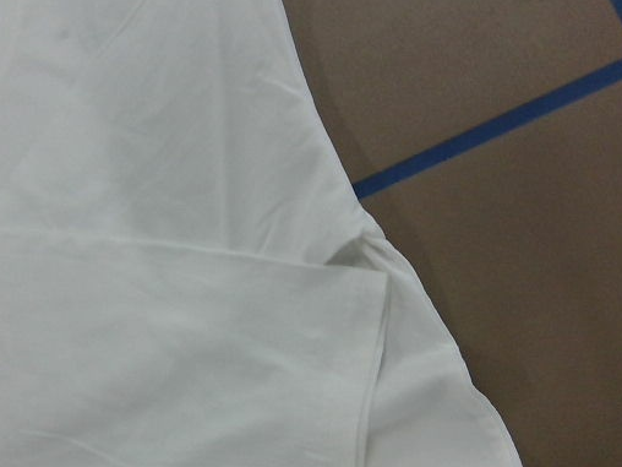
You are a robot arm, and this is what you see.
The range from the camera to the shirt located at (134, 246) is 362 millimetres.
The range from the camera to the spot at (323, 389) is 319 millimetres.
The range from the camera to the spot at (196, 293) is 347 millimetres.
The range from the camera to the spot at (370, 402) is 312 millimetres.
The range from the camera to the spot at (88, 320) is 369 millimetres.
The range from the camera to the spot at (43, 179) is 383 millimetres.
